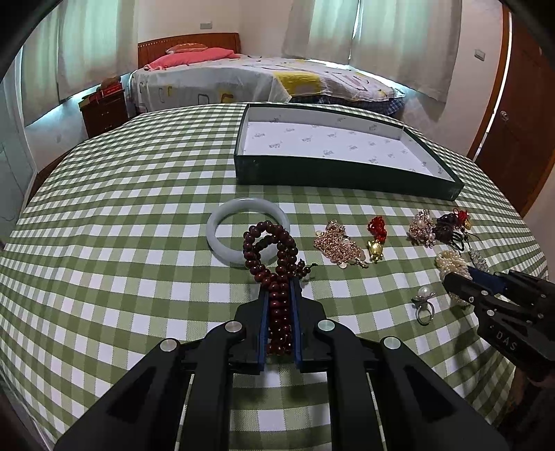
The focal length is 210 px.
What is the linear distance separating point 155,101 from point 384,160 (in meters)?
1.505

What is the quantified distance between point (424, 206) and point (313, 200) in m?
0.157

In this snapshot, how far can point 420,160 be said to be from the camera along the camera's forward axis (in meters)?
0.327

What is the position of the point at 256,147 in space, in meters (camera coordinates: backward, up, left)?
(-0.276, 0.117, 0.032)

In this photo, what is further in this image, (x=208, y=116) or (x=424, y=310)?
(x=208, y=116)

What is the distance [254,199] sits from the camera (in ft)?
0.629

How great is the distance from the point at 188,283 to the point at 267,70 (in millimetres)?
712

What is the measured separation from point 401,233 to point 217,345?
19.9 centimetres

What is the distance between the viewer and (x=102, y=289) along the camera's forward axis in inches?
4.82

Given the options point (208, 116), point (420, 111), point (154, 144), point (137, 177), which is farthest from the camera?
point (420, 111)

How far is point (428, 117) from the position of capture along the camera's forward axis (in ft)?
4.058

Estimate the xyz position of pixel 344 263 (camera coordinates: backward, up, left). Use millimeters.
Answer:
(-164, -25, -51)

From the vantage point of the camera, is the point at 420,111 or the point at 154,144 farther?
the point at 420,111

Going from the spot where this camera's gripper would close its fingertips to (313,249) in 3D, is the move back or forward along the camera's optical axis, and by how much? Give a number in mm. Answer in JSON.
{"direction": "forward", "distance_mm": 41}

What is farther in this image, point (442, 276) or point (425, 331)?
point (442, 276)

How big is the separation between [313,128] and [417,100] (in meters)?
1.642

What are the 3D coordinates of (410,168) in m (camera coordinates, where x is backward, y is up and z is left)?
(-0.298, 0.107, -0.218)

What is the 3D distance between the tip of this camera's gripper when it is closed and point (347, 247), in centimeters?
7.2

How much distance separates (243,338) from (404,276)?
0.149 meters

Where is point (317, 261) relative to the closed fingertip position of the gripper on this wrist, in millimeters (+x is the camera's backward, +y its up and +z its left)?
(-33, 12, -29)

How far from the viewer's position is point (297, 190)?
221 millimetres

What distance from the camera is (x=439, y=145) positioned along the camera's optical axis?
0.462 m

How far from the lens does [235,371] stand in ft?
0.201

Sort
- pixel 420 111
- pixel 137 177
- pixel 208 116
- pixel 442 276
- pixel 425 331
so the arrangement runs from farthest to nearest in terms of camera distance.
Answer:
pixel 420 111
pixel 208 116
pixel 137 177
pixel 442 276
pixel 425 331

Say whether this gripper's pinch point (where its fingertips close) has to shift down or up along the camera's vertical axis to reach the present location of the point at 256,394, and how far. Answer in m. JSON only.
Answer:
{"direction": "down", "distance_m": 0.058}

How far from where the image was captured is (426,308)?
0.138 metres

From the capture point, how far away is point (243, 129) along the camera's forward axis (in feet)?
0.862
